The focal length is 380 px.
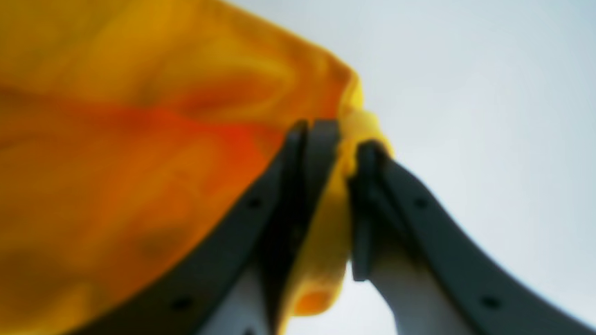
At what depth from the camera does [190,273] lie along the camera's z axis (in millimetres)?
67

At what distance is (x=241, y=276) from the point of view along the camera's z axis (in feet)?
0.221

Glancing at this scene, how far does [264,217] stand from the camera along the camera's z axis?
0.265 ft

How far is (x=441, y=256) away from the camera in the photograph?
6.5 centimetres

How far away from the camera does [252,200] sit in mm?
87

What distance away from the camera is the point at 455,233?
0.071 metres

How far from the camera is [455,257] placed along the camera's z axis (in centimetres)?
6.5

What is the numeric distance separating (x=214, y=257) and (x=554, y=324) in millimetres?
56

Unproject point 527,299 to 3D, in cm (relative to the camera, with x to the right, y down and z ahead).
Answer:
(3.6, 2.1, 5.5)

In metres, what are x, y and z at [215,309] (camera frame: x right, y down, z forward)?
(-0.012, 0.022, 0.060)

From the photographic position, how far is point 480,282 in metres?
0.059
